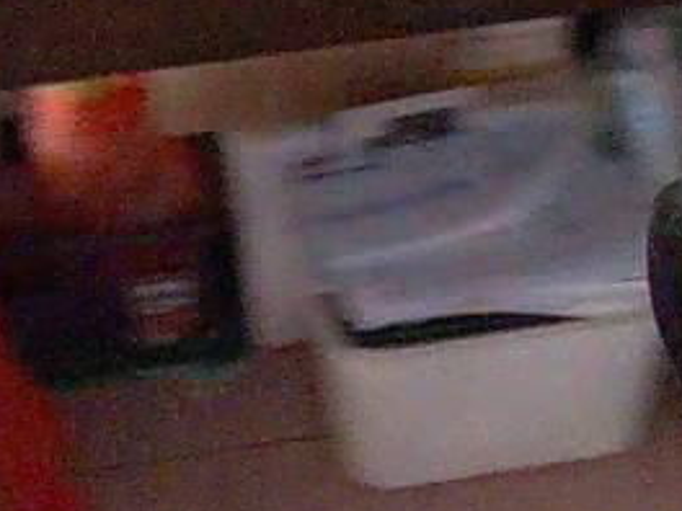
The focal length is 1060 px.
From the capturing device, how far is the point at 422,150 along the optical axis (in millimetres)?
1033

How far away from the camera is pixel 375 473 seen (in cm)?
106.2

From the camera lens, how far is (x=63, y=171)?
41.34 inches

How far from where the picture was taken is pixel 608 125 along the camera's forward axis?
3.603 ft

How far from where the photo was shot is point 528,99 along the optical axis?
3.560 feet

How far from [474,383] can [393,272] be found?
14.1 cm

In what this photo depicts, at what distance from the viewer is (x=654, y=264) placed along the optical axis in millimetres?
108

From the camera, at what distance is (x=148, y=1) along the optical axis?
42.4cm

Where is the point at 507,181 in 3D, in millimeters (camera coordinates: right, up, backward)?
(152, 70, -990)

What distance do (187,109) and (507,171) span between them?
311 mm

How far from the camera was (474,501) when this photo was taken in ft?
3.44

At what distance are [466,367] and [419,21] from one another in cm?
54.5

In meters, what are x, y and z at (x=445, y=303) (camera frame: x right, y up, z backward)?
(0.086, -0.039, -0.910)

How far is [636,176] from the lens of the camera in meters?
1.04

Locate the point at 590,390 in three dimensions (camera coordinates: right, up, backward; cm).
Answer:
(22.9, -12.3, -102.1)

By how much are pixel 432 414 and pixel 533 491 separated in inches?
5.28
